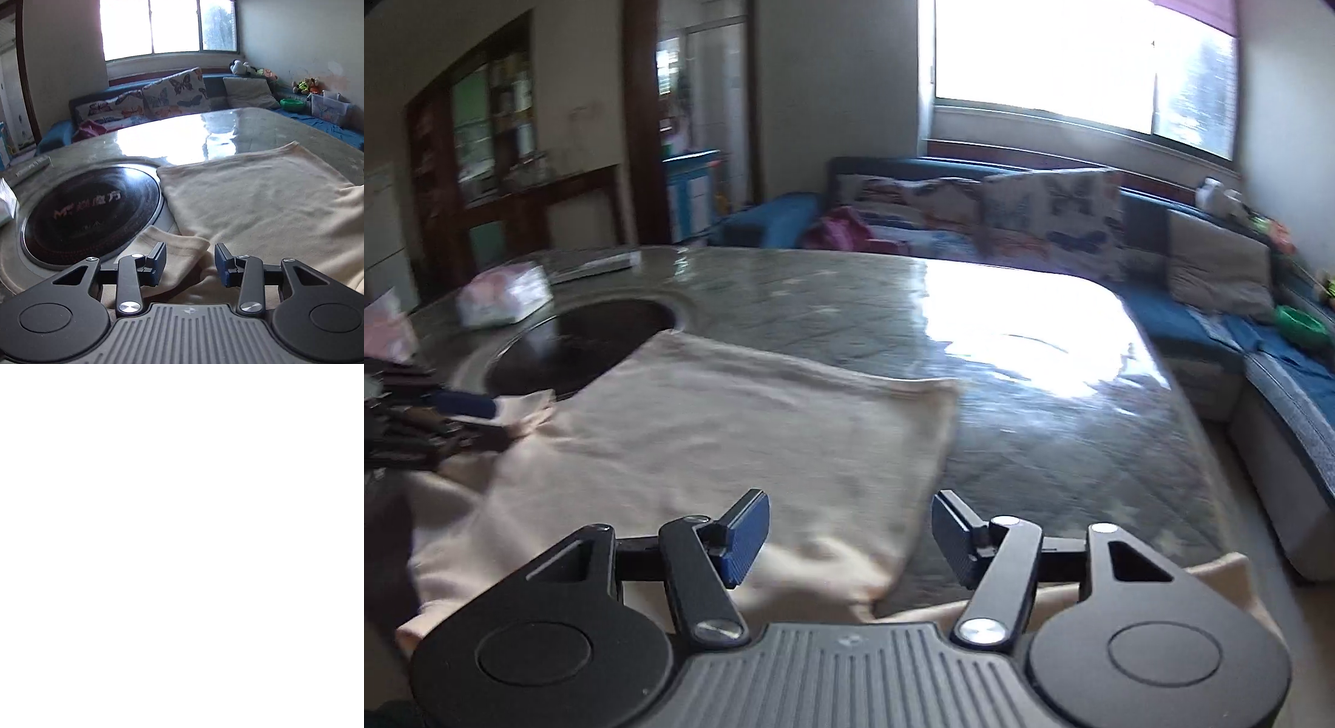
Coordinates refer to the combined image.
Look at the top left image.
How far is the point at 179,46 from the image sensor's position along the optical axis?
232.7 centimetres

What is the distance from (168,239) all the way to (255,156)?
0.767ft

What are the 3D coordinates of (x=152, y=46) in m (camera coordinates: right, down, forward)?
(-0.386, -1.721, 2.196)

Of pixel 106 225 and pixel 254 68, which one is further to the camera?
pixel 254 68

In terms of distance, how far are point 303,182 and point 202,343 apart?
0.29 metres

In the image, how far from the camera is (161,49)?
7.447 feet

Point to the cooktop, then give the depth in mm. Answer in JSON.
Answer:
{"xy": [91, 213], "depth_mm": 253}

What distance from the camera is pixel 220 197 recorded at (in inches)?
9.96

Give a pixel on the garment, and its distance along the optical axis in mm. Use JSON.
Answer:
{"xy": [259, 202], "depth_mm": 240}

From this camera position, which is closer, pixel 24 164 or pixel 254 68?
pixel 24 164

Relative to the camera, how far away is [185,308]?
0.06 metres

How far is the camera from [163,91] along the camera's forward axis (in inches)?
66.80

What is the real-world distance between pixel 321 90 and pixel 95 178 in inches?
91.86

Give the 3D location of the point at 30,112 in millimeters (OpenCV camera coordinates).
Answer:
(-1360, -646, 1431)

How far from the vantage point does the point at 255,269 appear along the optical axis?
0.09m

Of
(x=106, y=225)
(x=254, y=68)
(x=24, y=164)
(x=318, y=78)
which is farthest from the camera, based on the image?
(x=254, y=68)

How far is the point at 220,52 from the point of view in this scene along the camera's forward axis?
2487 mm

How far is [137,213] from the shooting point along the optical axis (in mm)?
246

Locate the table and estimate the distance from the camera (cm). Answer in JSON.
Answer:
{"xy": [246, 126], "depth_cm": 50.0}

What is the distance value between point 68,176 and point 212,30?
298.1 centimetres
